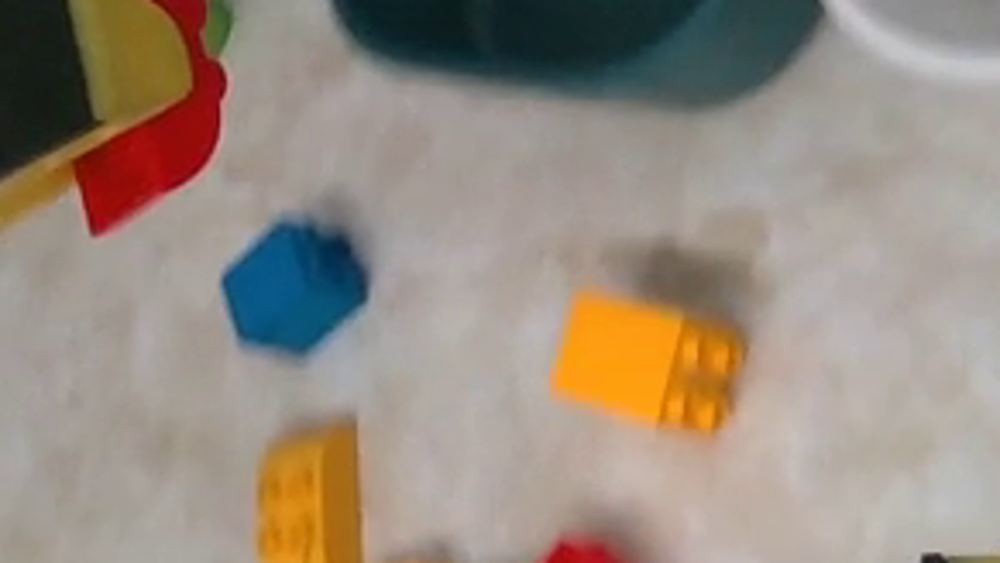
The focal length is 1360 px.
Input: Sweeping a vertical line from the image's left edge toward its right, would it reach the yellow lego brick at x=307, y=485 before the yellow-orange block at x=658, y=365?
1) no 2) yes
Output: 2
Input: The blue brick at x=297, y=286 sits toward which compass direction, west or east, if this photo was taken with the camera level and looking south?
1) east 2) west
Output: 1
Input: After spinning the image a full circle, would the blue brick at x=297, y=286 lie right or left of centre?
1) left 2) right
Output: 1
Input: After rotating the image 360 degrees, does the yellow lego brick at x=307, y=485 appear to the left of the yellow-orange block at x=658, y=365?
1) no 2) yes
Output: 2
